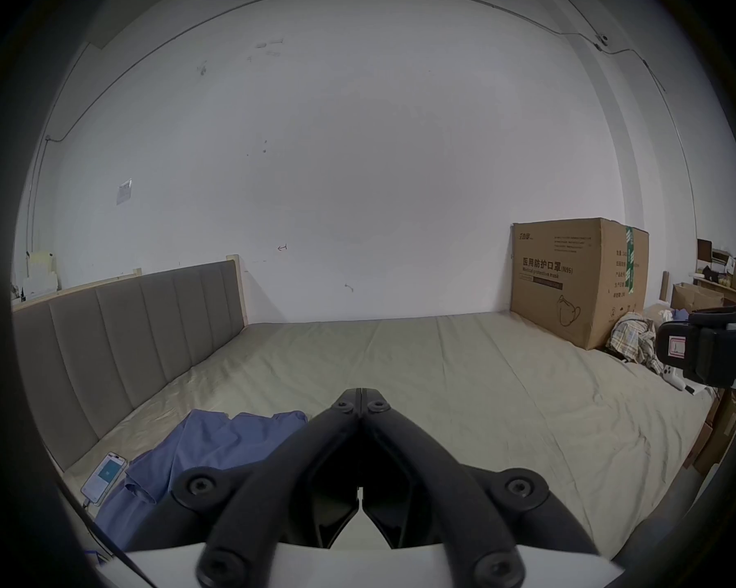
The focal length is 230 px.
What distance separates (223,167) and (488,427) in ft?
5.239

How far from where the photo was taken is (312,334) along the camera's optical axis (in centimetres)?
99.7

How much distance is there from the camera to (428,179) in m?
1.067

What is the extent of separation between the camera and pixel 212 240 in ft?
3.626

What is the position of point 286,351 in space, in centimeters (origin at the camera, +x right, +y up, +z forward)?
(-30.9, -21.9, 82.9)

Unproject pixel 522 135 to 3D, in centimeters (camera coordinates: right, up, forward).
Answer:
(93.5, 94.2, 97.3)

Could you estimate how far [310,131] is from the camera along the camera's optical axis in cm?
99.6

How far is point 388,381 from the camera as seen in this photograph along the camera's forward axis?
0.618 m

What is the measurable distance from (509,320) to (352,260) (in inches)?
33.67

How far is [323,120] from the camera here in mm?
982

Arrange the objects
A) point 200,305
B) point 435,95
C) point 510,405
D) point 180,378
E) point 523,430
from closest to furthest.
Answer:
point 523,430
point 510,405
point 180,378
point 200,305
point 435,95

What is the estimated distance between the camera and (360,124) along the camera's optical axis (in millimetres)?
991

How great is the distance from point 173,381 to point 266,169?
1.076 m

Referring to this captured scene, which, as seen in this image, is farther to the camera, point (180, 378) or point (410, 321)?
point (410, 321)

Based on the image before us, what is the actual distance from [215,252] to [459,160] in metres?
1.433

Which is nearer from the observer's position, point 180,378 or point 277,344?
point 180,378

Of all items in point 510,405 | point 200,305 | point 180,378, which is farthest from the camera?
point 200,305

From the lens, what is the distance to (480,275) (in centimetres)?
118.8

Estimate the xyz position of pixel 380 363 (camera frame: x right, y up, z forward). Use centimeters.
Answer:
(4.0, -22.5, 72.4)

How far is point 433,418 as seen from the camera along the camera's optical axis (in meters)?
0.457

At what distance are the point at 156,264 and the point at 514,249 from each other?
7.354ft

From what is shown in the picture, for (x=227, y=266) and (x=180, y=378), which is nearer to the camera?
(x=180, y=378)

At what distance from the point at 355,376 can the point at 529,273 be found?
100.9 cm
